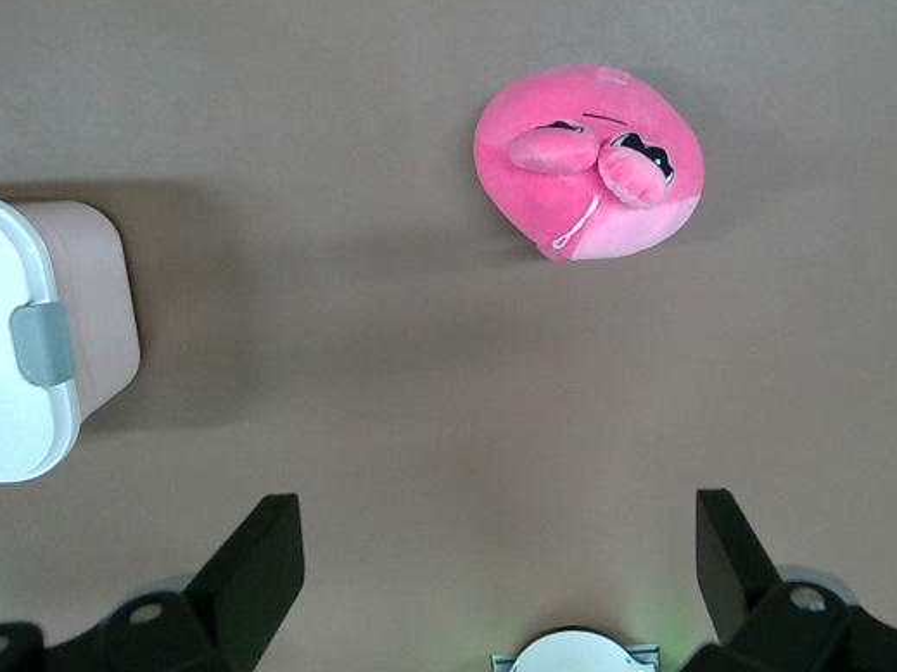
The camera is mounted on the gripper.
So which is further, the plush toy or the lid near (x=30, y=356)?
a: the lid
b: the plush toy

a

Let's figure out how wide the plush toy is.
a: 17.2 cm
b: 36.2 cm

a

